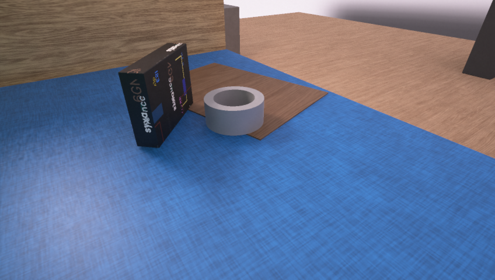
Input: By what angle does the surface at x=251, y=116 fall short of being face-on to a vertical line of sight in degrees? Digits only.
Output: 90
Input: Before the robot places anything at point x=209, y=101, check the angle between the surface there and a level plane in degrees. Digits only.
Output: 1
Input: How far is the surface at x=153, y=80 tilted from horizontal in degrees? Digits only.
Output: 90
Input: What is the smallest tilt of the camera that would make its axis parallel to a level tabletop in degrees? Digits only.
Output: 32
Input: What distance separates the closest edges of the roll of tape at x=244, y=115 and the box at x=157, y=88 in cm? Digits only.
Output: 4.9
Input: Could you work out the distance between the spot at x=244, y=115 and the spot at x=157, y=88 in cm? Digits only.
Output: 14.4
